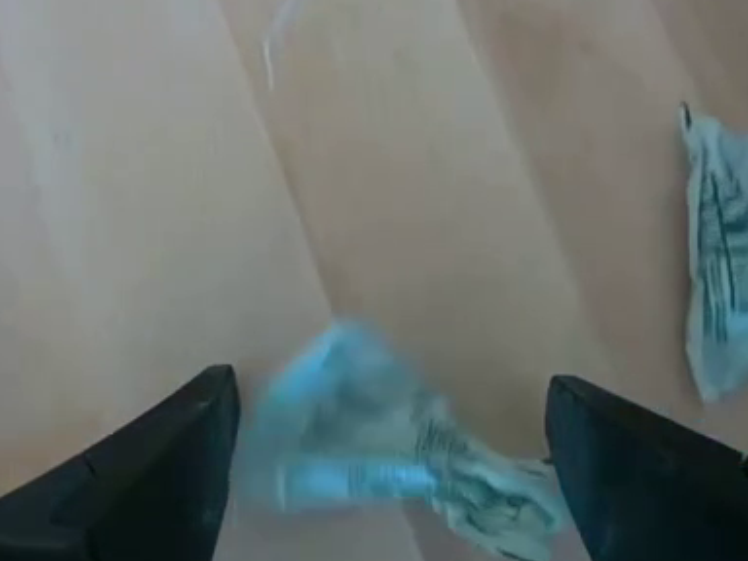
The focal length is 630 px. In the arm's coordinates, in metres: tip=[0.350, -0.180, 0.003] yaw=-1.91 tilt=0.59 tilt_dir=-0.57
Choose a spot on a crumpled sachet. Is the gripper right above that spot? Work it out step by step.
Crumpled sachet: at (390, 460)
Going straight down, the gripper lands at: (394, 402)
Gap right in the picture ≈ -0.003 m
Gap up in the picture ≈ -0.010 m
Picture right, in the arm's axes = (cos(yaw), sin(yaw)) = (cos(-1.91), sin(-1.91)) = (-0.333, -0.943)
Picture up, in the arm's axes = (-sin(yaw), cos(yaw)) = (0.943, -0.333)
Move = gap right × picture right + gap up × picture up = -0.003 × (-0.333, -0.943) + (-0.010) × (0.943, -0.333) = (-0.008, 0.006) m
Goal = tip + move = (0.350, -0.180) + (-0.008, 0.006) = (0.342, -0.174) m
Distance to move = √((-0.008)² + 0.006²) = 0.010 m
Lined up (within 0.02 m)? 0.010 < 0.02, so yes
